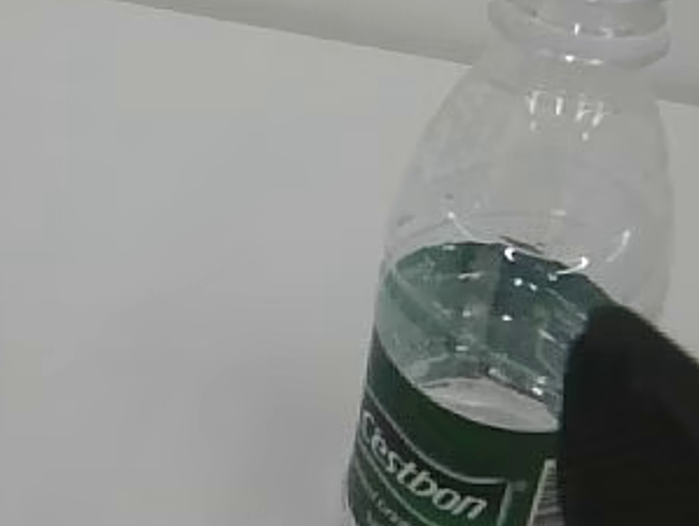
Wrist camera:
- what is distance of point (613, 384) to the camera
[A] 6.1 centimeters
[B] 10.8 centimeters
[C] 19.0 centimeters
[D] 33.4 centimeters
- [B] 10.8 centimeters
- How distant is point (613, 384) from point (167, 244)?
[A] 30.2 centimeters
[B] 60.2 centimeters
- [A] 30.2 centimeters
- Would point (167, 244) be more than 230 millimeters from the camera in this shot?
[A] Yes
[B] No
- [A] Yes
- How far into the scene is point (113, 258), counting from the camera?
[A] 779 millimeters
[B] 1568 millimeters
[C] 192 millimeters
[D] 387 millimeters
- [D] 387 millimeters
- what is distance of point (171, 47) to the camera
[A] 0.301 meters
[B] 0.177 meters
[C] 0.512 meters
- [C] 0.512 meters
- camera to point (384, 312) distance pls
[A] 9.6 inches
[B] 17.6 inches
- [A] 9.6 inches
